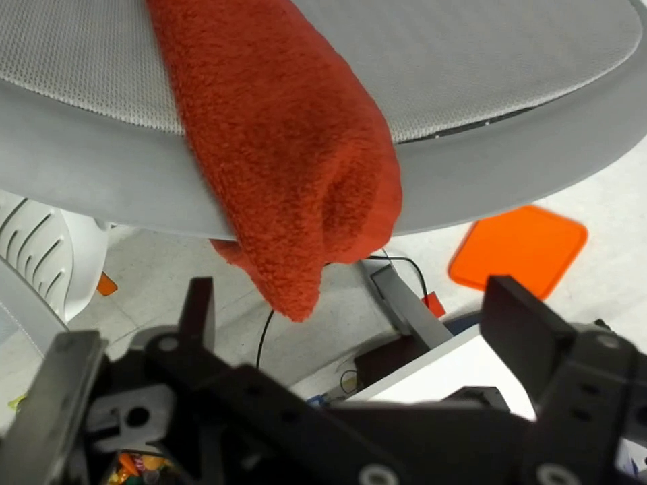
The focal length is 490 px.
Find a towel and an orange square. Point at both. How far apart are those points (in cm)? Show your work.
Towel: at (286, 126), depth ≈ 22.6 cm
Orange square: at (525, 243), depth ≈ 144.5 cm
Gap in the image plane ≈ 75.9 cm
Depth gap = 144.5 − 22.6 = 121.9 cm
Straight-line distance = √(gap in the image plane² + depth gap²) = √(75.9² + 121.9²) = 143.6 cm
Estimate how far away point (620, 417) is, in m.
0.091
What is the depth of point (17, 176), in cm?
20.6
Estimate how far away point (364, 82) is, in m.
0.281
